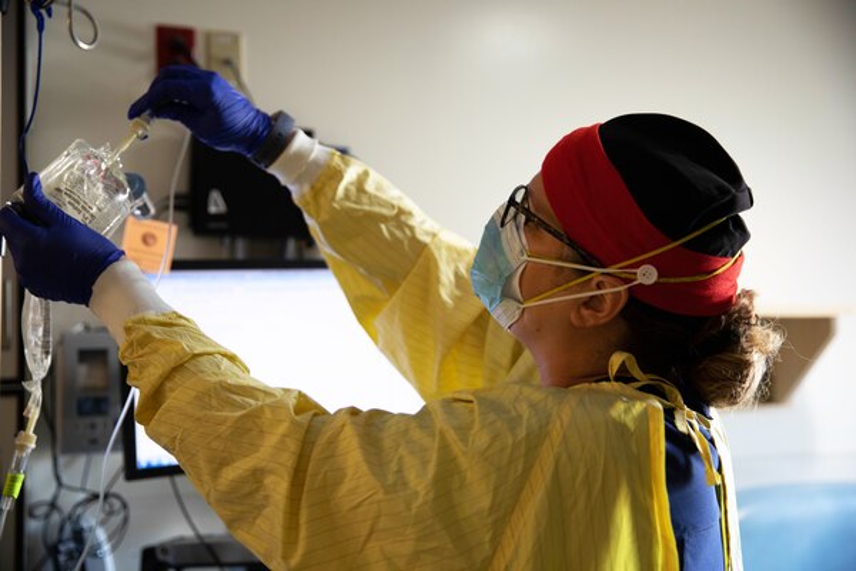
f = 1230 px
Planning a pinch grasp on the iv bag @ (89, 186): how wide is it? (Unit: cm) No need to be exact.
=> I'd put it at 11 centimetres.
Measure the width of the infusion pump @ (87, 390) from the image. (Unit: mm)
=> About 93 millimetres across.
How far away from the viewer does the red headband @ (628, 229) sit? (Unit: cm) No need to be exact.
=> It's about 133 centimetres away.
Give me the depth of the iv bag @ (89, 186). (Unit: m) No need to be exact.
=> I'd estimate 1.45 metres.
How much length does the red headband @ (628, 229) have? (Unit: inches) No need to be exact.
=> Somewhere around 10 inches.
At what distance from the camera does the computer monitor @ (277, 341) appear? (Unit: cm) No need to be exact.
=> Roughly 188 centimetres from the viewpoint.
